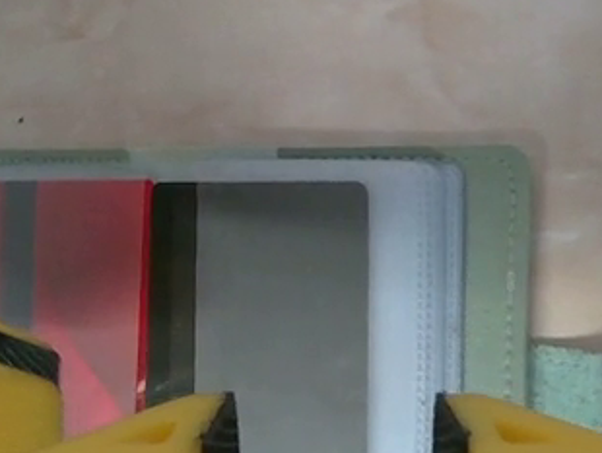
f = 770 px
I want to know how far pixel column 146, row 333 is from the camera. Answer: 19.0 centimeters
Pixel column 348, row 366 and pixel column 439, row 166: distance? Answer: 4.8 centimeters
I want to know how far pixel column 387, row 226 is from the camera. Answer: 16.6 centimeters
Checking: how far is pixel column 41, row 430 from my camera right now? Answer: 11.7 centimeters
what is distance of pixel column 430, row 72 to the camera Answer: 16.9 centimeters
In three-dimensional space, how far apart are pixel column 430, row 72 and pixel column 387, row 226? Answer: 3.6 centimeters
